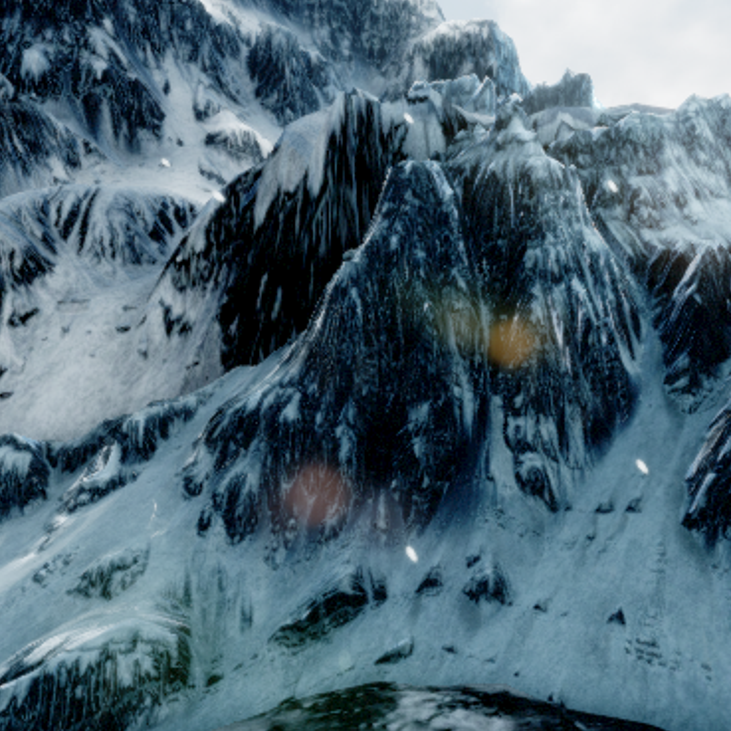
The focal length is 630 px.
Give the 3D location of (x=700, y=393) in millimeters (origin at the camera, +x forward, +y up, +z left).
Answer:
(4227, -198, -2357)

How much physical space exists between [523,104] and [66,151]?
1709 centimetres

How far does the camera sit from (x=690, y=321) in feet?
15.1

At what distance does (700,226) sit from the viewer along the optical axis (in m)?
5.76

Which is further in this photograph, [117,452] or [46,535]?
[117,452]

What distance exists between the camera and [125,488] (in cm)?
488

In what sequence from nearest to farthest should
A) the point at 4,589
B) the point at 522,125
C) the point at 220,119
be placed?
the point at 4,589, the point at 522,125, the point at 220,119

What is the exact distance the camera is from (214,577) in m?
3.97

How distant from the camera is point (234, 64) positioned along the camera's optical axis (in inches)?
921

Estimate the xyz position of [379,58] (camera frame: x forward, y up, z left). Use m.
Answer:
(30.71, 14.22, -0.83)

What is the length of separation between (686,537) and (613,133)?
4974mm

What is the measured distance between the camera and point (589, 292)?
4929 millimetres

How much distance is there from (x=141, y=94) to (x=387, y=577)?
655 inches

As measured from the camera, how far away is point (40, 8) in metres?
16.8

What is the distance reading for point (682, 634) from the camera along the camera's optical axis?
2826mm

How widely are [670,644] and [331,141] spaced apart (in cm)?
523

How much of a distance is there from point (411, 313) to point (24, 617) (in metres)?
3.17

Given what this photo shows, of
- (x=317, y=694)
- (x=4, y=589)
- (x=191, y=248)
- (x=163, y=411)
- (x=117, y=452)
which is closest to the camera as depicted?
(x=317, y=694)

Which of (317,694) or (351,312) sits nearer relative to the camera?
(317,694)

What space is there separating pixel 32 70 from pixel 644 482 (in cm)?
1634

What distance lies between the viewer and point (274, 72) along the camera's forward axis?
22.2 m

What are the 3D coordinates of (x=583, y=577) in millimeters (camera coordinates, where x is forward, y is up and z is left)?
(3354, -1184, -1221)

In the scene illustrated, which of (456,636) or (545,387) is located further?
(545,387)
